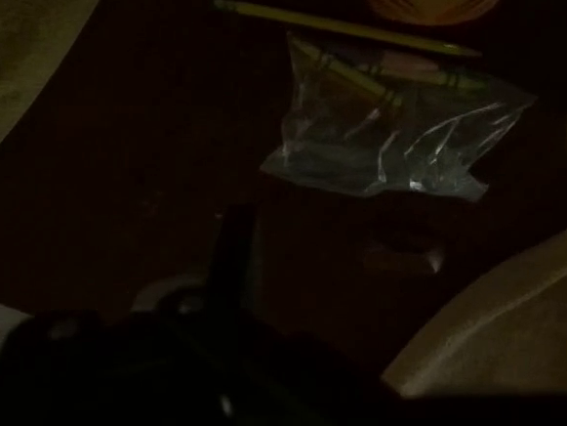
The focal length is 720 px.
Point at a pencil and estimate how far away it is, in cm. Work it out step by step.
Location: (346, 29)
Edge pixels: (213, 2), (480, 56)
Size in pixels = sqrt((480 - 213)**2 + (56 - 2)**2) = 272 px
Physical size ~ 16.9 cm
Depth = focal length * physical size / size in pixels = 720 * 16.9 / 272 = 44.7 cm
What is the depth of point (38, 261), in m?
0.618
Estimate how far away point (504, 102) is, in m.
0.460
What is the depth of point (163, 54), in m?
0.467
